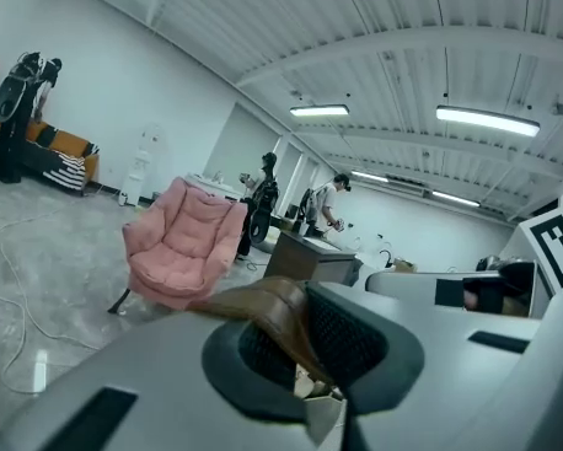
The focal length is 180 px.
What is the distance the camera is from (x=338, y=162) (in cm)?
488.1

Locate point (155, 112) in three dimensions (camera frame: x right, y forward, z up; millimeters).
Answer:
(-2104, 2381, 1730)

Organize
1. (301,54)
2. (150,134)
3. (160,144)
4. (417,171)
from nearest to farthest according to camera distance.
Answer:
1. (301,54)
2. (150,134)
3. (160,144)
4. (417,171)

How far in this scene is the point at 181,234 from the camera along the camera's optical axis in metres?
1.281

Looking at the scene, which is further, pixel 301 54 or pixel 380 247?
pixel 380 247

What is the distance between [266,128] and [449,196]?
15.588 ft

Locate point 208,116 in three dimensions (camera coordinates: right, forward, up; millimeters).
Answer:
(-1420, 2996, 1988)

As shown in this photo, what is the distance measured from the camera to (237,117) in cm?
345.6

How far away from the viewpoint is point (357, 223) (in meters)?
5.507

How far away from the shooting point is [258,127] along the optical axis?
3.902 meters

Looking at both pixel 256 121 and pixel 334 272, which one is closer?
pixel 334 272

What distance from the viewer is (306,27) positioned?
1.312 meters

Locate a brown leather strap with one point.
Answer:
(271, 311)

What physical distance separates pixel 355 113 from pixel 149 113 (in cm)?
346.7

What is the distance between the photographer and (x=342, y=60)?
1619mm

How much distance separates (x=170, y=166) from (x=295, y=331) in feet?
11.785

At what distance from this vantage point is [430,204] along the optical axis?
413.9cm

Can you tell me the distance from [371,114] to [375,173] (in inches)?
95.73

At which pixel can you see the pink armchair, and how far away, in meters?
(185,243), 1.263 meters
